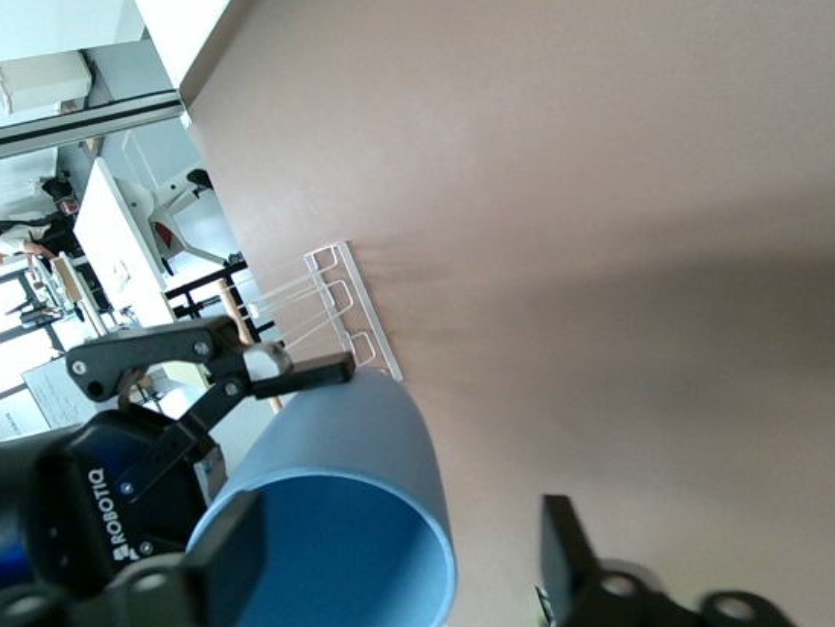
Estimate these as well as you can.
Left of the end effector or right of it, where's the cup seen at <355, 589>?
left
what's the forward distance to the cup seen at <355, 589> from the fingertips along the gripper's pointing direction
~4.7 cm
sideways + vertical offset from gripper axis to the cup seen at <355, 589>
left: 2.2 cm, down: 5.2 cm
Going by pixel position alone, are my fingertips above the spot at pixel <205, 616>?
yes
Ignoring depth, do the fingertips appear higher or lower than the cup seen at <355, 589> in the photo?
higher
